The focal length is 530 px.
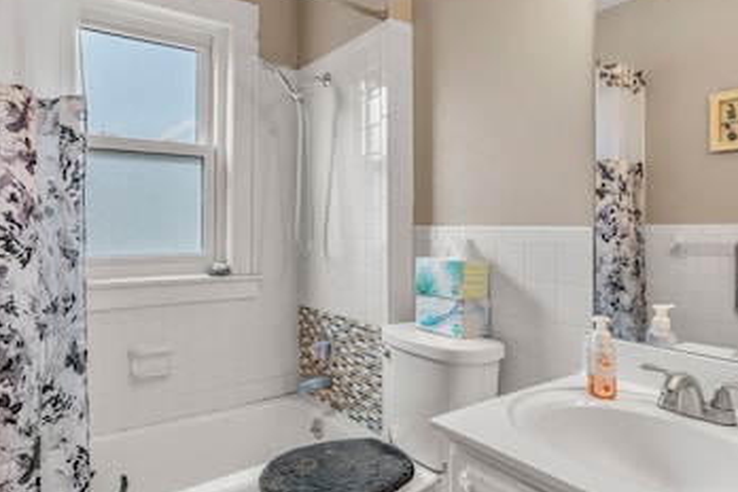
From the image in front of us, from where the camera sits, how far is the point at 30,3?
1380 mm

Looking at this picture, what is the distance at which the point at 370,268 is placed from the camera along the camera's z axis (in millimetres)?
2028

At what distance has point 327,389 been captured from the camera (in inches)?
90.6

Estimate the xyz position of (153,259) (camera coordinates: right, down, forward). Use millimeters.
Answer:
(-882, 49, 2278)

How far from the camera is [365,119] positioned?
80.6 inches

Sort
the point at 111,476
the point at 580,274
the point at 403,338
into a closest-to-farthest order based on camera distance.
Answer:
1. the point at 580,274
2. the point at 403,338
3. the point at 111,476

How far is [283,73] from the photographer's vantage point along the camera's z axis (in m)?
2.42

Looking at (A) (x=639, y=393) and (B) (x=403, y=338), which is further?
(B) (x=403, y=338)

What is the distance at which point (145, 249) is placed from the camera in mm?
2278

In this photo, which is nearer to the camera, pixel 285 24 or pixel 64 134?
pixel 64 134

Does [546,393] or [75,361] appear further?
[75,361]

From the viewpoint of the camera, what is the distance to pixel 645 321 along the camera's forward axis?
1.22m

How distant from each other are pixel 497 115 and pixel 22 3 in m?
1.31

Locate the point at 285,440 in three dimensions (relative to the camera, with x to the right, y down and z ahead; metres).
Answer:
(-0.35, 0.84, 2.41)

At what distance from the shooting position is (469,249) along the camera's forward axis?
5.66 ft

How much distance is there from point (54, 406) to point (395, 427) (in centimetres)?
95

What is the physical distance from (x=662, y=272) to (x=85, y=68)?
2.16 m

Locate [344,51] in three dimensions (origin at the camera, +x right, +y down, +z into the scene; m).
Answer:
(-0.09, -0.80, 2.14)

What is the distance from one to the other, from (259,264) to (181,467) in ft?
2.84

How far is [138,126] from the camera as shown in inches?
88.3

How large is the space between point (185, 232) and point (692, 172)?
1960 millimetres

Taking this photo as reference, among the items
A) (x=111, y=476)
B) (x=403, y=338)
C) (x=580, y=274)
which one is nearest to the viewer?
(x=580, y=274)

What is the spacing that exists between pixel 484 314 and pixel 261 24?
1646mm
